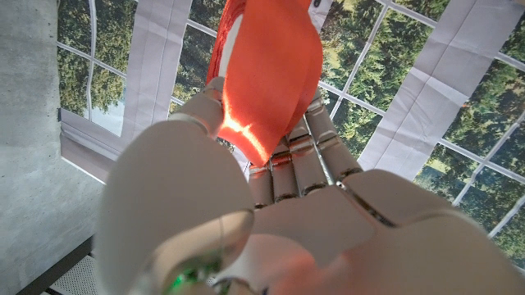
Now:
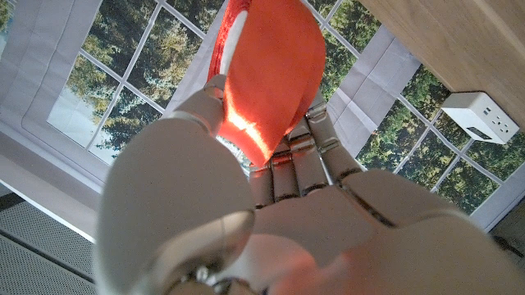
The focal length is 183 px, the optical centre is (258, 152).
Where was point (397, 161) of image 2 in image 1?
[501, 131]
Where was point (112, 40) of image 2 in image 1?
[192, 83]
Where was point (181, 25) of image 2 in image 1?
hidden
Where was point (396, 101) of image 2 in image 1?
[493, 61]
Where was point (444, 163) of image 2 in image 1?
out of view
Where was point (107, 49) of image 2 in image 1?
[189, 92]
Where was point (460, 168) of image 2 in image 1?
out of view
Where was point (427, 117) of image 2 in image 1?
out of view
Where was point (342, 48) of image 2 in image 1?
[413, 23]
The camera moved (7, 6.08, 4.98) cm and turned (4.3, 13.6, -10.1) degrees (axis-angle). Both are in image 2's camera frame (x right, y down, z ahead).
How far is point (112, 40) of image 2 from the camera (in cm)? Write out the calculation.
In image 1: (192, 83)
Lens distortion: small, but non-square pixels can throw off triangulation
Depth by eye ≈ 43.8 cm
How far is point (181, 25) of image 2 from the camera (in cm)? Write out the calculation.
In image 1: hidden, so can't triangulate
Depth by eye ≈ 43.2 cm
